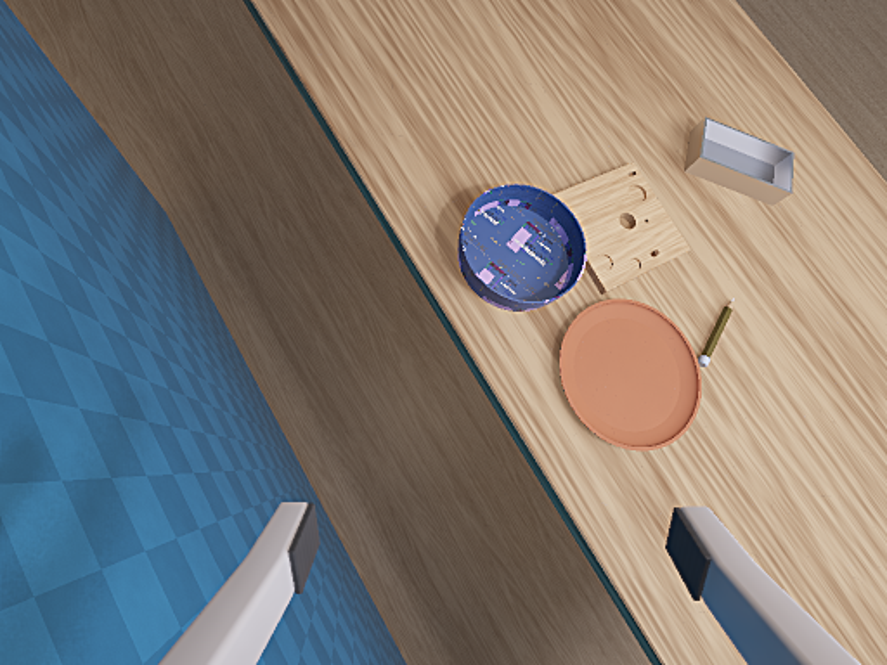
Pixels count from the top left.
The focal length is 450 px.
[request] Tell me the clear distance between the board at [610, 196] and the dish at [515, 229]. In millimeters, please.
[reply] 7 mm
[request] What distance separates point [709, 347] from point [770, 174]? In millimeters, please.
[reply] 279 mm
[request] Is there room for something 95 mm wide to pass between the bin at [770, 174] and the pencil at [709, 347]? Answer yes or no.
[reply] yes
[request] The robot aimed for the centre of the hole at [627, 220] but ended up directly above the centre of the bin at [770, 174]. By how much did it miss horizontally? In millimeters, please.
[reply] 193 mm
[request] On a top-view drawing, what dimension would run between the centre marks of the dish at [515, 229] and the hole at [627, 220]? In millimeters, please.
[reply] 146 mm
